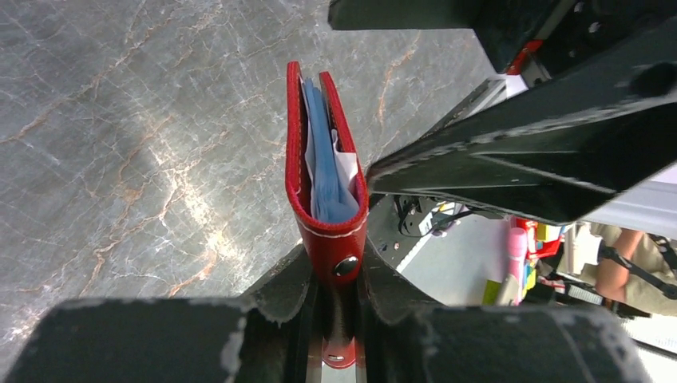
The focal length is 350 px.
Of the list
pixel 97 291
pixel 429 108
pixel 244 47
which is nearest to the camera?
pixel 97 291

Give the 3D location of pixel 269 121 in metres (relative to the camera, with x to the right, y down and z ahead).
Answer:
(-0.072, -0.068, 0.331)

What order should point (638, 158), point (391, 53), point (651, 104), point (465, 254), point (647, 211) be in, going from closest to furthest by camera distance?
1. point (651, 104)
2. point (638, 158)
3. point (647, 211)
4. point (391, 53)
5. point (465, 254)

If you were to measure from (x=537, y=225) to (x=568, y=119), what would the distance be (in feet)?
2.745

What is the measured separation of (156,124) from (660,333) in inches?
173.66

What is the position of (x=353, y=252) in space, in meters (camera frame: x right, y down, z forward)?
(0.002, 0.015, 0.087)

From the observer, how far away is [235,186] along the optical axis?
12.42 inches

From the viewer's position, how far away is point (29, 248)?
0.720 ft

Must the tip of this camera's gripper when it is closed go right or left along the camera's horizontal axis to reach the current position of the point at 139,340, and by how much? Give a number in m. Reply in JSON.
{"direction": "left", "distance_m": 0.016}

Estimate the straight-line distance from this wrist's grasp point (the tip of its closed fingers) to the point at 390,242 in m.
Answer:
0.349

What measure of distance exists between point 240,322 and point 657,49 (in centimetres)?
10.4

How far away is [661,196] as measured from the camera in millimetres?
352

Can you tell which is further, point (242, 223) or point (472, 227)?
point (472, 227)

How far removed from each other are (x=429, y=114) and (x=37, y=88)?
447 millimetres

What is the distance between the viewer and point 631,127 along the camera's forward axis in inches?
4.03

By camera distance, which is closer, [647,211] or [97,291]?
[97,291]

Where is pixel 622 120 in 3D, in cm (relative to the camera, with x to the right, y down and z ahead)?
(8.3, -2.2, 10.2)

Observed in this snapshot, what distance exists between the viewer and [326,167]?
9.1 centimetres

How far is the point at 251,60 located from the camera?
0.309 meters

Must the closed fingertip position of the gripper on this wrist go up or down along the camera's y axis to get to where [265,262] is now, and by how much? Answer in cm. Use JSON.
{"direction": "down", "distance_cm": 5.2}

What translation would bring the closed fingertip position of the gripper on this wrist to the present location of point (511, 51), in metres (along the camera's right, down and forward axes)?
(0.080, -0.084, 0.010)

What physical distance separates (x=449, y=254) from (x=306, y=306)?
597 mm

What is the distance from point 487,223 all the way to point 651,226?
1.230 ft

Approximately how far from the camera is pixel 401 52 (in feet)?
1.494

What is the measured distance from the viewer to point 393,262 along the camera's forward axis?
0.497 m

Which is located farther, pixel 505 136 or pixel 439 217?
pixel 439 217

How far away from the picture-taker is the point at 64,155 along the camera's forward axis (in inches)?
8.88
